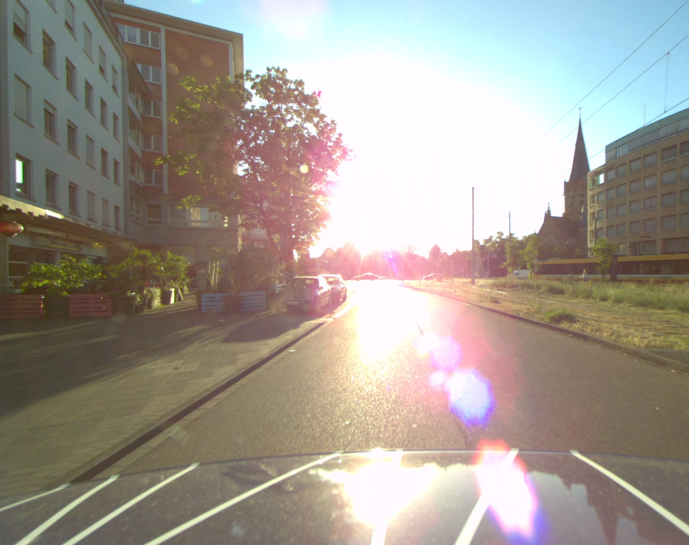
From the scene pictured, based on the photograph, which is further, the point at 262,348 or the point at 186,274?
the point at 186,274

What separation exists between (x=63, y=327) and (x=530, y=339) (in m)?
13.6

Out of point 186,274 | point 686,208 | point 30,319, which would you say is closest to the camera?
point 30,319

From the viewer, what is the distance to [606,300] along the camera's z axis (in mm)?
14512

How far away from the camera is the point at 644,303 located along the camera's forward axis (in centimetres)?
1203

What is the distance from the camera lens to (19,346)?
9.30 metres

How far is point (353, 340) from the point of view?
28.8ft

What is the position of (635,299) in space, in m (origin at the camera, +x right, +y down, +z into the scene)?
(12.23, 1.13, 12.41)

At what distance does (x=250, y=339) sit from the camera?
9.41m

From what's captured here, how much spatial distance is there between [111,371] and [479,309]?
37.8 feet

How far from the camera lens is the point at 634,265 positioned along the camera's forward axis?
33.2 metres

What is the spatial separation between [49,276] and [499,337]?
1473 cm

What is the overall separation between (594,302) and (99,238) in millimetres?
26135

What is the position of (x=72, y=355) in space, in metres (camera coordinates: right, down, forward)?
(-5.62, 1.78, 8.31)

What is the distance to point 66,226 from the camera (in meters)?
16.7

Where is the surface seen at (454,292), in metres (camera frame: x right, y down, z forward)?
(7.86, 1.39, 22.88)

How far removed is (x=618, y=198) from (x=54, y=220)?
7267cm

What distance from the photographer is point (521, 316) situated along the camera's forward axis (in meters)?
10.2

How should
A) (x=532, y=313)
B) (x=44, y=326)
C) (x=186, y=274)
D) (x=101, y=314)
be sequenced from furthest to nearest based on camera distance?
(x=186, y=274) > (x=101, y=314) > (x=44, y=326) > (x=532, y=313)

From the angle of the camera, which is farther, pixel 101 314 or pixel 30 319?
pixel 101 314

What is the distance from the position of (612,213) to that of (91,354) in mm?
73813

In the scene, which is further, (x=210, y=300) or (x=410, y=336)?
(x=210, y=300)

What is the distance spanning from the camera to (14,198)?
14.8 meters
